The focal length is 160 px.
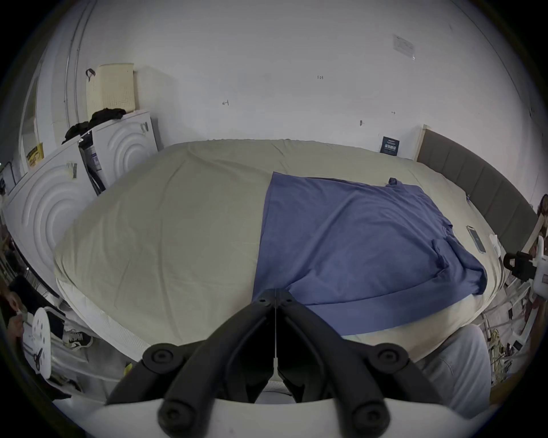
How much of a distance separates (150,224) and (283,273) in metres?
0.351

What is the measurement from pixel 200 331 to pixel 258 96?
1.226m

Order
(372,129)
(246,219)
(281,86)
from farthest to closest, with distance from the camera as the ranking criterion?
(372,129) → (281,86) → (246,219)

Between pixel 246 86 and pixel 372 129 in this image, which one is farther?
pixel 372 129

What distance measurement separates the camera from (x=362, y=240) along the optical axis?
1.001 feet

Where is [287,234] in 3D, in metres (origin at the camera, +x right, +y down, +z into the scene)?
(0.027, 0.029, 0.324)

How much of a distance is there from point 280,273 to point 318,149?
2.513 feet

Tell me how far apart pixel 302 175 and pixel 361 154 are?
58.0 cm

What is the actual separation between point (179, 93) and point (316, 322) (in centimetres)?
146.4

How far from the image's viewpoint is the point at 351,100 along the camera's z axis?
854 mm

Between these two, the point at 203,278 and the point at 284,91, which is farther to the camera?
the point at 284,91

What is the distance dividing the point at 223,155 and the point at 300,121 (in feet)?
2.124

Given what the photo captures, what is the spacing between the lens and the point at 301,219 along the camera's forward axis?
13.94 inches

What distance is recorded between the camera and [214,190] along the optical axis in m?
0.452

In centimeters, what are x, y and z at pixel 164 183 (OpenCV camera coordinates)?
(-40.2, -13.4, 49.6)

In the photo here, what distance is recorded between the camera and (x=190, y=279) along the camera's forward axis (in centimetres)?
24.2

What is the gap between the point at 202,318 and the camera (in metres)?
0.195

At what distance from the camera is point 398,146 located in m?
1.004

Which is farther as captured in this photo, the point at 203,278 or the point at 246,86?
the point at 246,86

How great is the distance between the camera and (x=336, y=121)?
38.17 inches

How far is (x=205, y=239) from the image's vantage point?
1.022ft

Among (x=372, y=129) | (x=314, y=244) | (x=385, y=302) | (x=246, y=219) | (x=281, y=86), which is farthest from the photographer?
(x=372, y=129)

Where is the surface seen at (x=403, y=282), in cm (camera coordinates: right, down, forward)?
(24.3, 11.7, 22.7)
